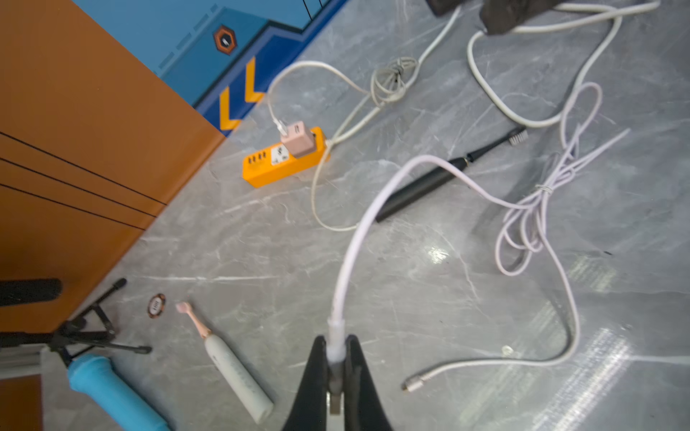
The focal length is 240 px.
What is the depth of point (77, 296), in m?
0.53
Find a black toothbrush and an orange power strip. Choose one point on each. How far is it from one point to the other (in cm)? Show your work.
Black toothbrush: pixel (432, 180), depth ≈ 31.6 cm
Orange power strip: pixel (271, 163), depth ≈ 41.9 cm
Gap across the image ≈ 24.1 cm
Depth gap = 41.9 - 31.6 = 10.3 cm
Distance = sqrt(gap across the image^2 + depth gap^2) = sqrt(24.1^2 + 10.3^2) = 26.2 cm
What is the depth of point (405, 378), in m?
0.27
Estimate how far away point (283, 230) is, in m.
0.40
